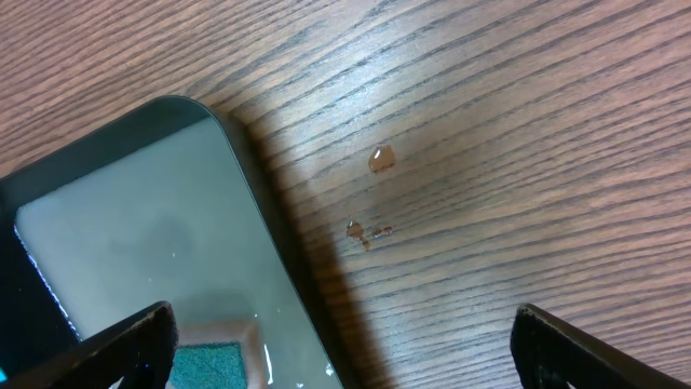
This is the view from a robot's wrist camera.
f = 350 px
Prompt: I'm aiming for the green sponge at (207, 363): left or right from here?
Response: Left

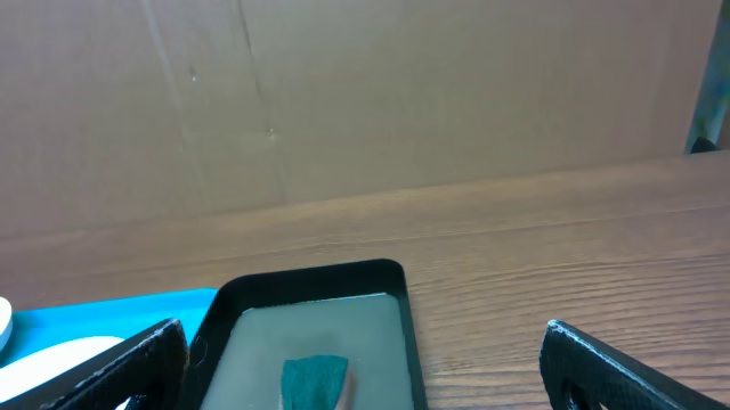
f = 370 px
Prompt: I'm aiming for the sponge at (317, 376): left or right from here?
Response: Left

